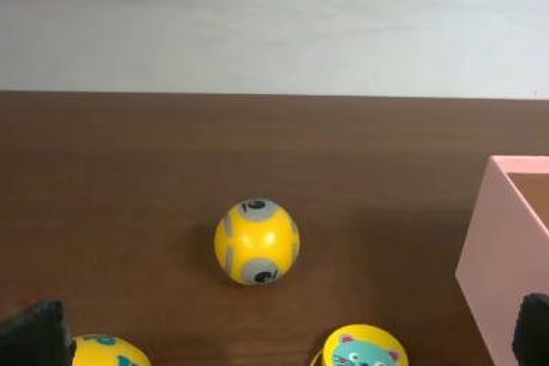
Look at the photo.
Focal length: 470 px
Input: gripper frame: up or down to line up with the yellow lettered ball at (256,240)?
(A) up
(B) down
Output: (B) down
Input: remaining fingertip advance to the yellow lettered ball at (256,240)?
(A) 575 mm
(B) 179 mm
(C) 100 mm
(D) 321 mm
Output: (B) 179 mm
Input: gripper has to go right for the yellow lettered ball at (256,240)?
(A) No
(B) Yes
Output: (A) No
